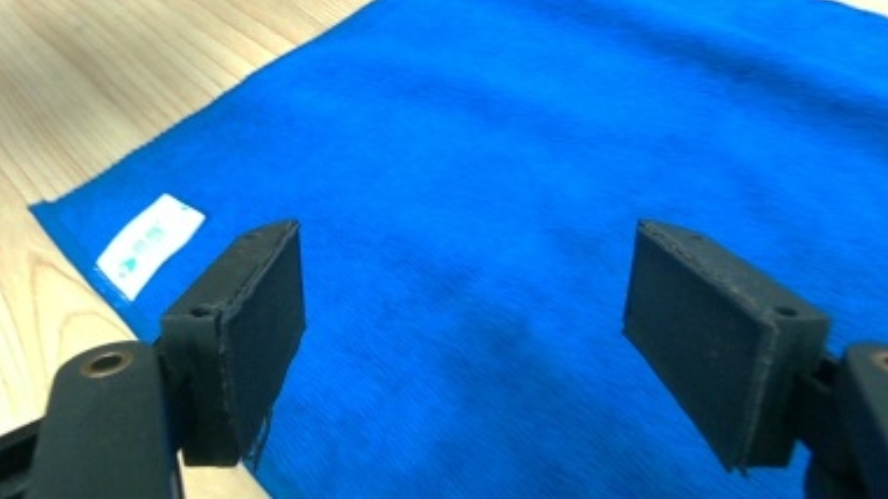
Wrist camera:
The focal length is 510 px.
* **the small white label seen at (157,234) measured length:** 3.4 centimetres.
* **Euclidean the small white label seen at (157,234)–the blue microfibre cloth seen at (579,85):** 16.7 centimetres.
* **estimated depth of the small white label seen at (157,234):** 17.5 centimetres.
